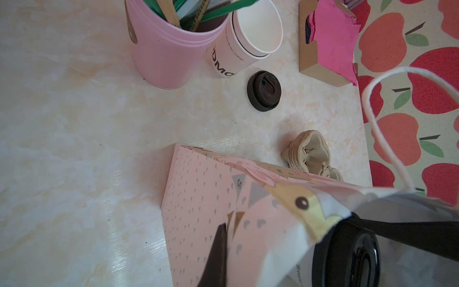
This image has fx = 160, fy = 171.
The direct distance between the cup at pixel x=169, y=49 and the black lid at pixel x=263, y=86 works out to 240 millimeters.
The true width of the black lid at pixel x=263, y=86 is 86 millimeters.
